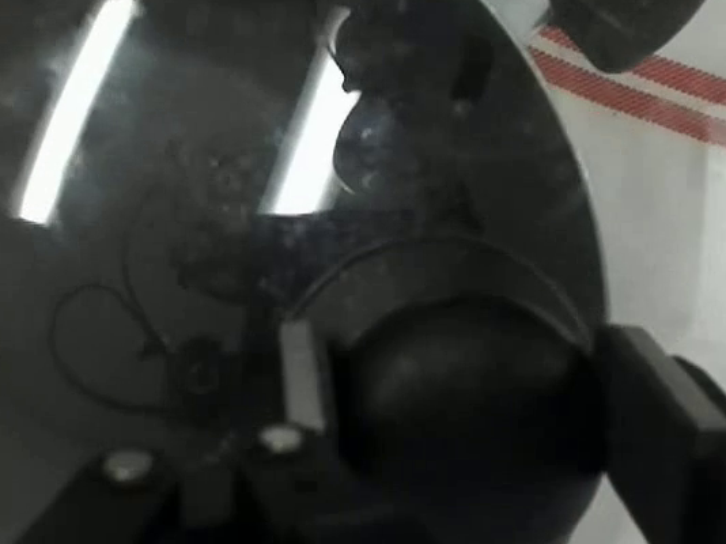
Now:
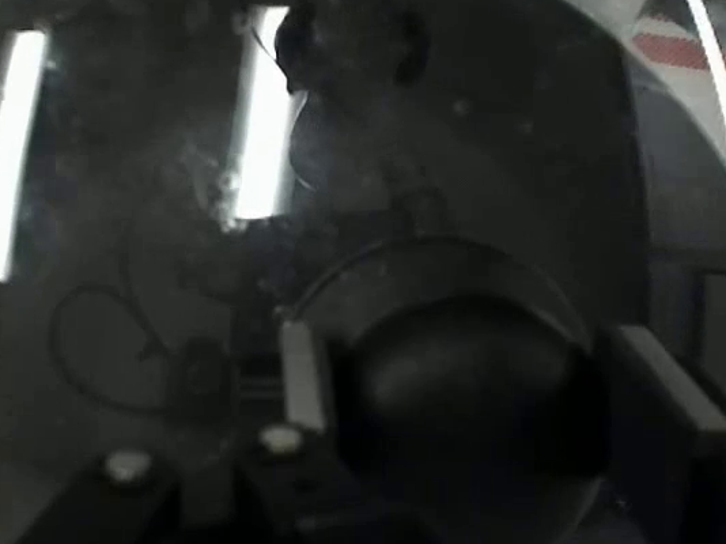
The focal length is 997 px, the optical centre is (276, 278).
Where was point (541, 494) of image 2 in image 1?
moved
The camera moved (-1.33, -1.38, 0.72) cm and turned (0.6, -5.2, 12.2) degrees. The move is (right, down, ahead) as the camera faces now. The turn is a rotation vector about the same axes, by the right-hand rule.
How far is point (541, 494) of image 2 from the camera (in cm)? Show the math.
Match in image 1: it moved, so can't triangulate
Depth ≈ 16.2 cm
